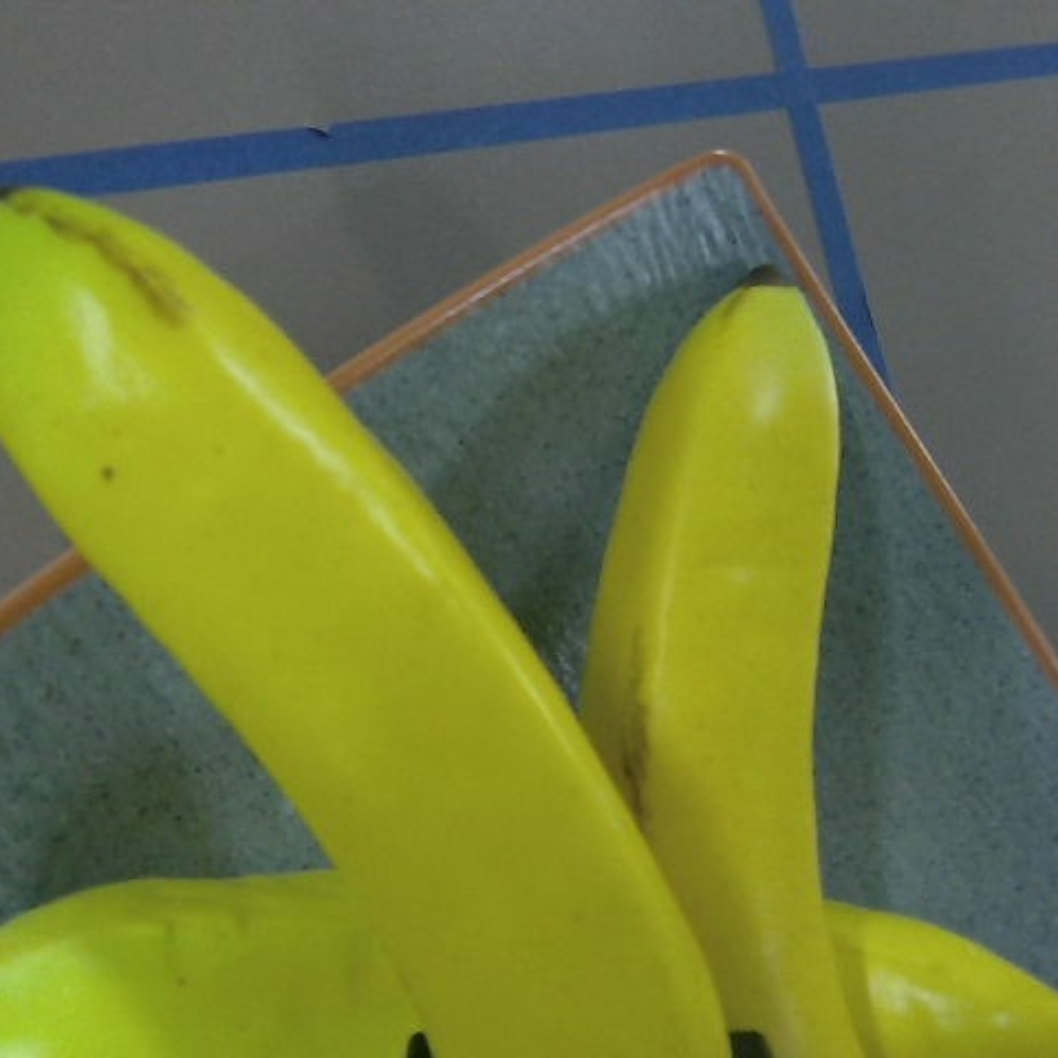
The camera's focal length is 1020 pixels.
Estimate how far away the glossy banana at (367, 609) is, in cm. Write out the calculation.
Actual span: about 3.4 cm
Edges: (223, 713), (458, 545)
Span in the image = sqrt((458 - 223)^2 + (713 - 545)^2) = 289 px
Distance from the camera = focal length * actual span / span in the image = 1020 * 3.4 / 289 = 12.0 cm
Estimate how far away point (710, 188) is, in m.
0.20
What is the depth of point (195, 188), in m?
0.23
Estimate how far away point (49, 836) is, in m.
0.17
